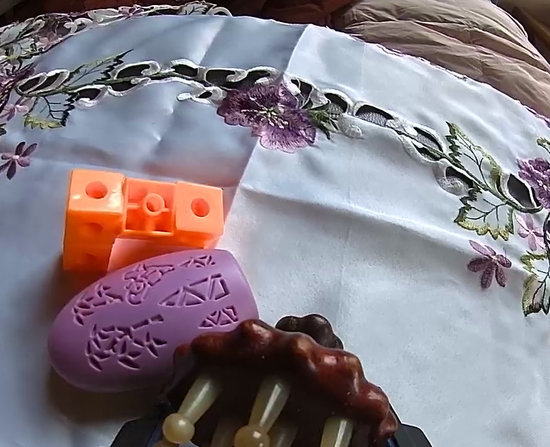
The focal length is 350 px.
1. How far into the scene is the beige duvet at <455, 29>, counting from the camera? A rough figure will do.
0.36 m
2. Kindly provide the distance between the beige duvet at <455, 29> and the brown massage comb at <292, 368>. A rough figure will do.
0.47 m
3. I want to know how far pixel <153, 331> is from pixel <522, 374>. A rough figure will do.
0.16 m
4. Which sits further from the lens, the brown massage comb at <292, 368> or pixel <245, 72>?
pixel <245, 72>
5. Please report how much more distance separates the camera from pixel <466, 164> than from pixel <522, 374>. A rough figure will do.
0.07 m
